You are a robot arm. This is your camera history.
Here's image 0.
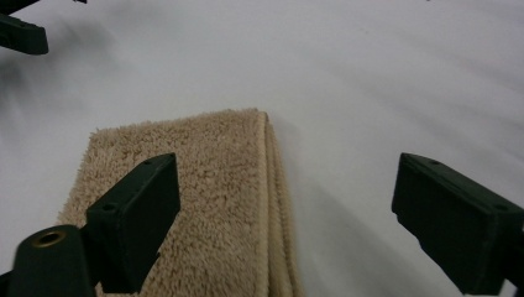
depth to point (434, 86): 18.0 cm
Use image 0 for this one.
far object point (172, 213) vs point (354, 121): point (354, 121)
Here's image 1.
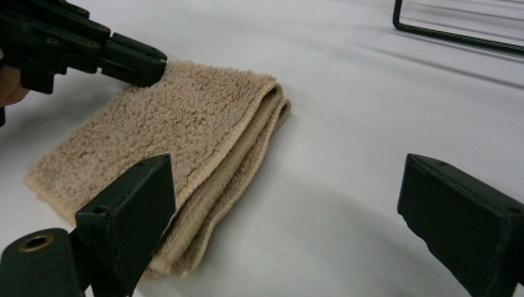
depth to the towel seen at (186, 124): 16.3 cm
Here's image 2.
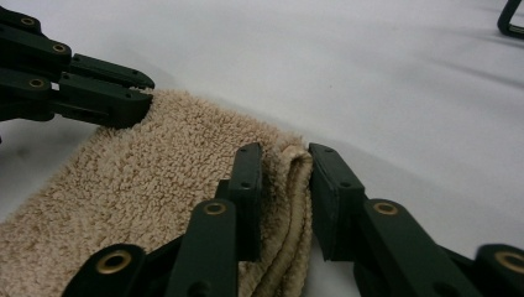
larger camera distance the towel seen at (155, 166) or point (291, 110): point (291, 110)
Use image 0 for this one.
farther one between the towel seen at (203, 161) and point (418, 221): the towel seen at (203, 161)
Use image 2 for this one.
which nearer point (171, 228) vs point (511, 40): point (171, 228)
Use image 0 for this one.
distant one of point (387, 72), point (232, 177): point (387, 72)
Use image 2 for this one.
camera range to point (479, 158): 10.1 cm
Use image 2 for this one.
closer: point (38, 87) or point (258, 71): point (38, 87)
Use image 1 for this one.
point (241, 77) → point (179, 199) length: 8.3 cm
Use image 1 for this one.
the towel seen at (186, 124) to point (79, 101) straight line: 13.8 cm
